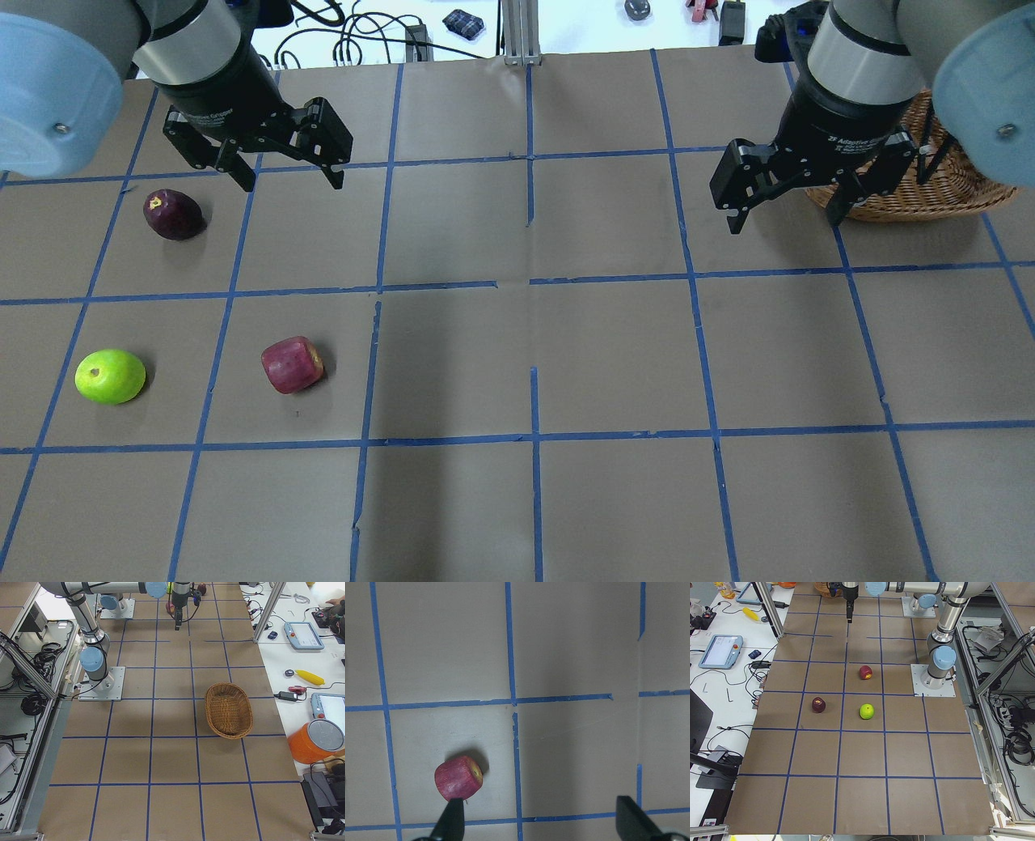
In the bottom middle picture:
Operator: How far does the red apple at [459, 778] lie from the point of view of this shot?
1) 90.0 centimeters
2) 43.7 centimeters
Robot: 2) 43.7 centimeters
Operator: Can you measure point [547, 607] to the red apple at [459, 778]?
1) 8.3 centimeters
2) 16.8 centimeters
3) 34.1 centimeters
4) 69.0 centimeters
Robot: 3) 34.1 centimeters
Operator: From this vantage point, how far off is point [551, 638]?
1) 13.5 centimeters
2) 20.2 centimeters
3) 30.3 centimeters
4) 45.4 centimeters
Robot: 4) 45.4 centimeters
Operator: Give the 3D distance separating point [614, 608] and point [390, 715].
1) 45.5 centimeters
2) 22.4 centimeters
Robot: 1) 45.5 centimeters
